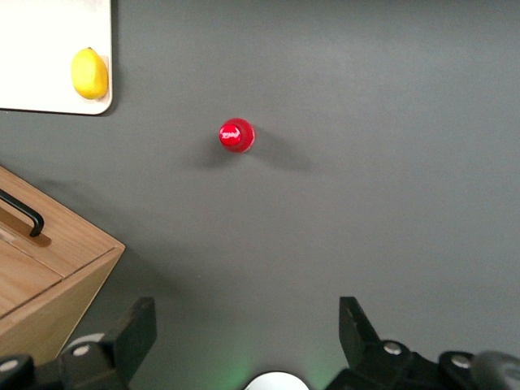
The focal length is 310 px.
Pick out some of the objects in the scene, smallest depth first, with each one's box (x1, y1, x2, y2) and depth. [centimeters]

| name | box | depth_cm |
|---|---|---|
| red bottle | [219, 118, 255, 153] | 39.4 |
| wooden drawer box | [0, 167, 124, 364] | 42.0 |
| yellow lemon | [72, 47, 108, 99] | 51.2 |
| white tray | [0, 0, 113, 115] | 54.2 |

